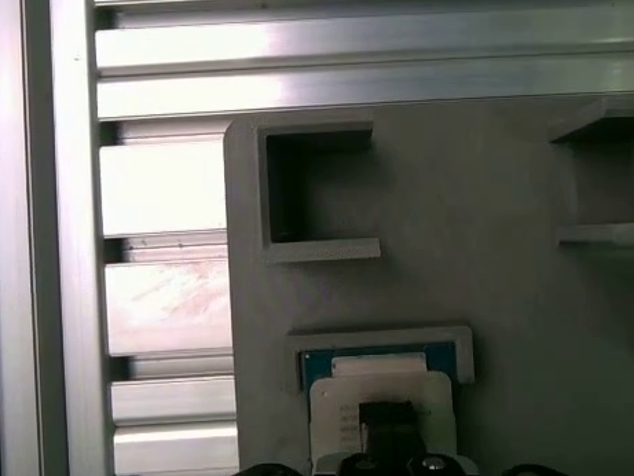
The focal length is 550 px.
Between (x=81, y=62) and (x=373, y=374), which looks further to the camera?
(x=81, y=62)

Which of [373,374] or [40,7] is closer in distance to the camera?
[373,374]

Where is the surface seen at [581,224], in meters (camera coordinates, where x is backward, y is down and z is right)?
(-0.158, -0.004, 0.079)

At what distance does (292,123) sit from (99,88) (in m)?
0.085

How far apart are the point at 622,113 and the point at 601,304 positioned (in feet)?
0.223

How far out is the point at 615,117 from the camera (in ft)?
0.454

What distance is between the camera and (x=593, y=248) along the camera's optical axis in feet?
0.572

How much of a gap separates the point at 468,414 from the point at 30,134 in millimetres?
174

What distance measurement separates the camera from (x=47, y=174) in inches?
7.51

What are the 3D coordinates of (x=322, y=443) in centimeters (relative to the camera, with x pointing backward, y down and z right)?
(-16.2, 6.0, 0.2)

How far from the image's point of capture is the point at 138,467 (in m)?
0.191

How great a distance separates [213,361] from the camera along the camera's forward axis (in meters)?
0.190

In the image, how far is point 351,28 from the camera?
0.185 meters

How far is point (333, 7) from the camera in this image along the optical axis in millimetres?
186

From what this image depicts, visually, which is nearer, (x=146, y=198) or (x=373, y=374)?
(x=373, y=374)

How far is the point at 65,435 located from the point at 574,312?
0.175 meters

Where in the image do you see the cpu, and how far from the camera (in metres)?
(380, 377), 0.165 metres

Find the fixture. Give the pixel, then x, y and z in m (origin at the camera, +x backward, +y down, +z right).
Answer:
(508, 288), at (-0.176, 0.016, 0.063)

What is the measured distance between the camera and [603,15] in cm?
18.0
